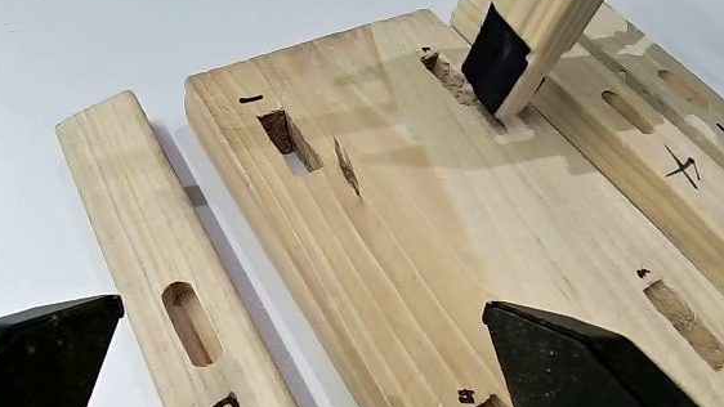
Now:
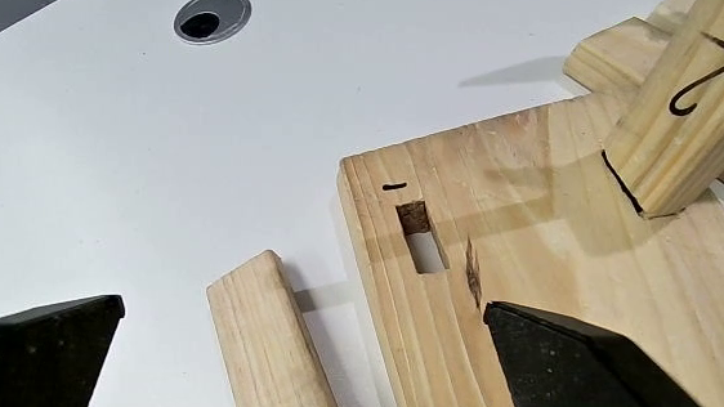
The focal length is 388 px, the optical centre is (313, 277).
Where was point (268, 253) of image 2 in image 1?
[128, 92]
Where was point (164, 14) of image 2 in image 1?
out of view
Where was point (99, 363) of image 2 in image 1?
on the gripper
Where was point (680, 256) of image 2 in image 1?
[502, 153]
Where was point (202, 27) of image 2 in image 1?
out of view
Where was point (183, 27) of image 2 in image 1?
out of view
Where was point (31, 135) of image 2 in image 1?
out of view
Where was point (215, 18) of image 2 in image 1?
out of view
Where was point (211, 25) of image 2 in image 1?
out of view
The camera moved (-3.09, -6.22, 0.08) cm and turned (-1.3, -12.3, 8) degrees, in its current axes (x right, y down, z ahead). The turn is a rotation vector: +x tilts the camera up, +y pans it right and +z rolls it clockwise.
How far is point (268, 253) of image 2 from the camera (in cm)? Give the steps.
Match in image 1: (128, 92)
Lens distortion: small
Without the rotation = (128, 92) rotated by (1.3, 12.3, -8) degrees = (198, 117)
Disparity in y = 117 - 253 = -136 px
Pixels from centre = 117 - 277 = -160 px
Depth = (focal length * move down - pixels from centre * move ahead) / disparity = (388 * (-6.22) - (-160) * 0.08) / (-136) = (-2413.36 - (-12.8)) / (-136) = -2400.56 / (-136) = 17.7 cm
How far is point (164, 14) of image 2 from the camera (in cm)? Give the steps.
Match in image 1: out of view, so can't triangulate
Estimated depth ~ 30.6 cm
